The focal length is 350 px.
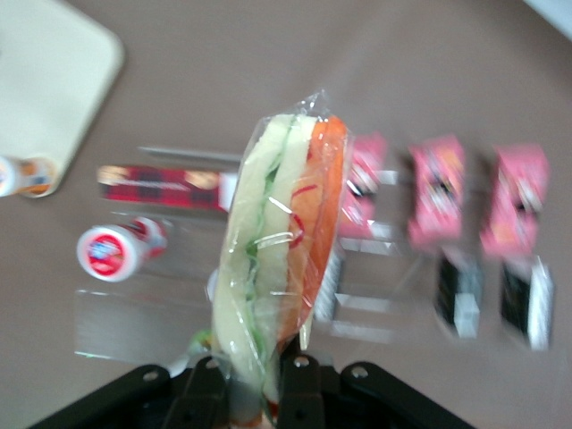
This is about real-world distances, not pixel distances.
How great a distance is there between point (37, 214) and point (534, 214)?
0.696 meters

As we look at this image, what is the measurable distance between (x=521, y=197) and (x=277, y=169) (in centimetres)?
40.6

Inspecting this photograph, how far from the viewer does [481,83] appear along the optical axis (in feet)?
1.498

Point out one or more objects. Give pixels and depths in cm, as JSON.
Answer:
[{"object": "sandwich", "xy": [281, 241], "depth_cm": 12.5}, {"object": "cream-beige tray", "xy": [54, 66], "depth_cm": 49.1}]

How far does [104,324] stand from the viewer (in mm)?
537

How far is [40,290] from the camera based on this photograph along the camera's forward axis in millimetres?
538

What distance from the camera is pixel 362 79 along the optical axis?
46.7cm

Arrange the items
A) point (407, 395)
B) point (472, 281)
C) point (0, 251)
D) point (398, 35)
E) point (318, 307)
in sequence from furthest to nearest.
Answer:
point (0, 251)
point (398, 35)
point (318, 307)
point (472, 281)
point (407, 395)

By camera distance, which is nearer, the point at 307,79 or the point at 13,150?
the point at 307,79

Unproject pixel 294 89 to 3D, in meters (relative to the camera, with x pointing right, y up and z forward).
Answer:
(0.006, 0.173, 0.474)

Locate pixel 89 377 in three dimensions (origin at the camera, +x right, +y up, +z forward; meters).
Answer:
(-0.323, -0.263, 0.551)

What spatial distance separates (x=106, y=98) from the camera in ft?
1.619

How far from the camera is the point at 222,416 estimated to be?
0.095 meters

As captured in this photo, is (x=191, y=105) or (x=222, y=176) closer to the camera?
(x=222, y=176)

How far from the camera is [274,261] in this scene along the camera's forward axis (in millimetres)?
124

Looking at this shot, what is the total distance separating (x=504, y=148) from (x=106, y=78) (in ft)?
1.850

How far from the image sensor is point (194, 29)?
1.554 ft

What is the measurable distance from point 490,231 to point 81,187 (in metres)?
0.575
